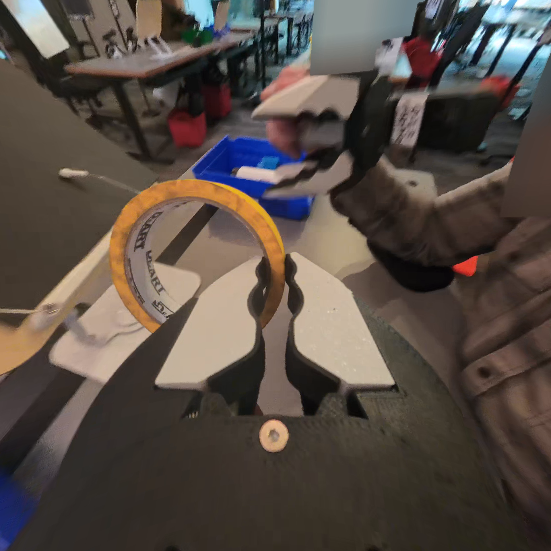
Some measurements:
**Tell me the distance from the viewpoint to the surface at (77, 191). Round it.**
~30 cm.

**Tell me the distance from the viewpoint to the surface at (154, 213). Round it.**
~12 cm.

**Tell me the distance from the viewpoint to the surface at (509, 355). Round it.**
~29 cm.

